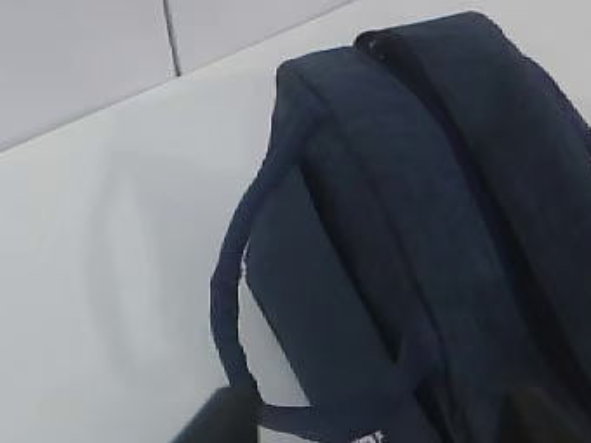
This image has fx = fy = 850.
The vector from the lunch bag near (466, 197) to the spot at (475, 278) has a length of 0.035 metres.
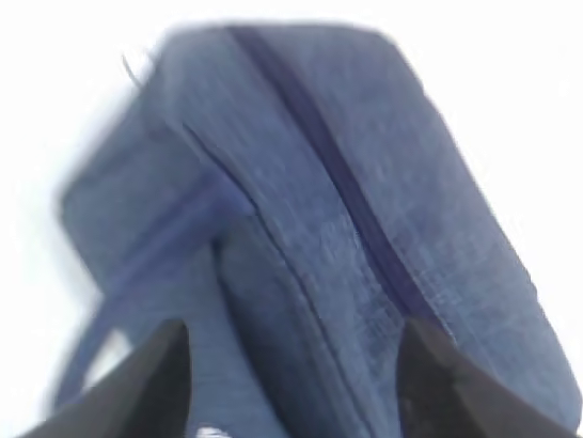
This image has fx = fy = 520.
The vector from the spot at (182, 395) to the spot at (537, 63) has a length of 0.589 metres.
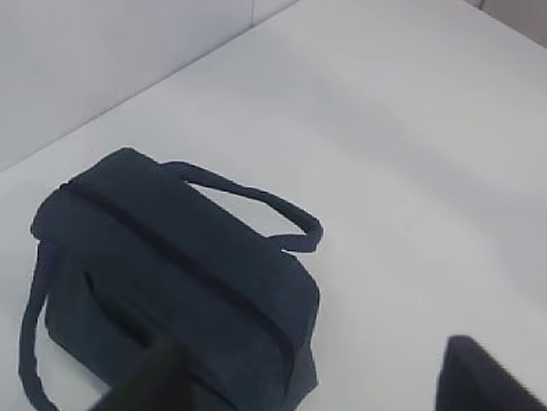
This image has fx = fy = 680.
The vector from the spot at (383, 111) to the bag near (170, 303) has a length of 0.450 metres.
